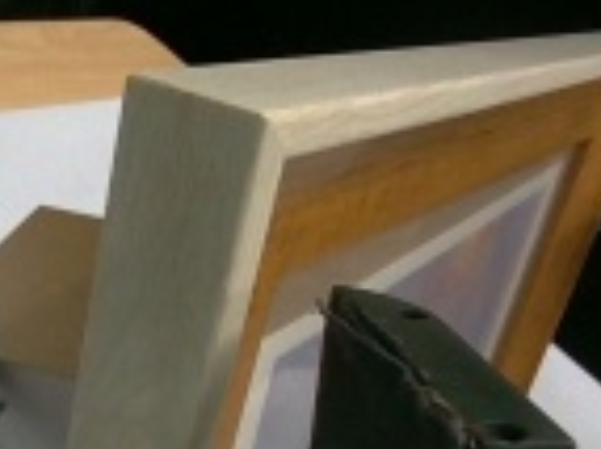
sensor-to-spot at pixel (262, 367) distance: 4.6 in.
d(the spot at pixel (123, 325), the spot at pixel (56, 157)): 14.5 in.
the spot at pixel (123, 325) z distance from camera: 3.8 in.
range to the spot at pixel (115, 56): 24.4 in.
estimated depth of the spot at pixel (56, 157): 17.6 in.
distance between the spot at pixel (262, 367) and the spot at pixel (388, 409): 1.2 in.
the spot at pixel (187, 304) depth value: 3.7 in.
